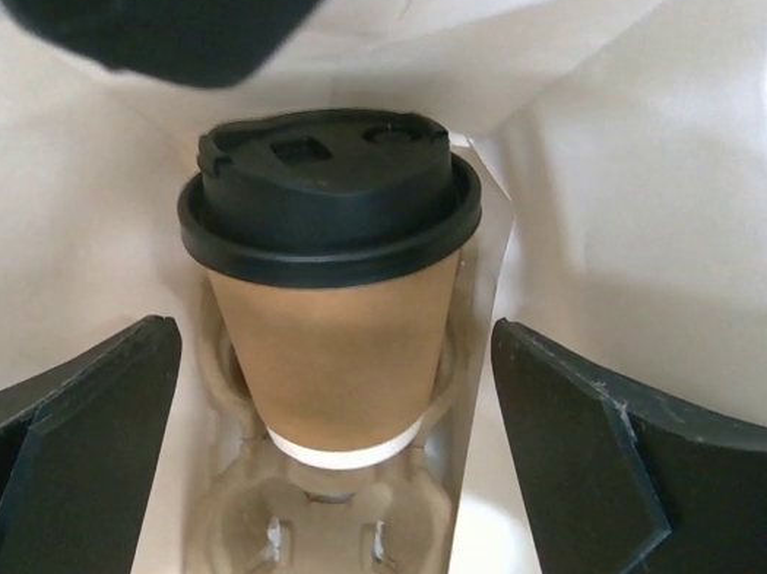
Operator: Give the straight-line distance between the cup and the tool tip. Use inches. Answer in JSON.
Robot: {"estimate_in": 1.9}
